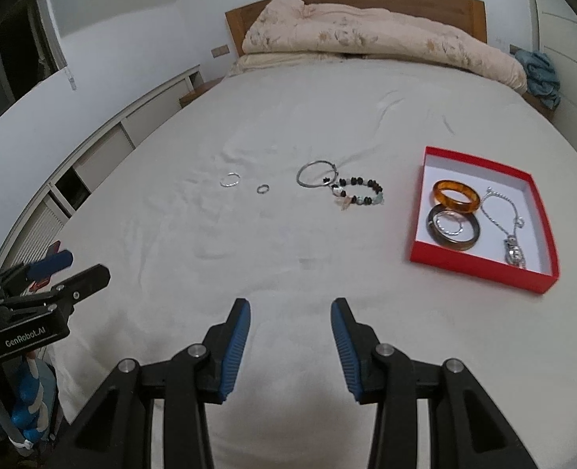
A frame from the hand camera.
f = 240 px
(1) Say how far the surface at (201,357) is from the red tray at (480,275). Use cm. Digits only.
Solution: 27.9
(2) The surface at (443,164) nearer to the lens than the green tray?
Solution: not in frame
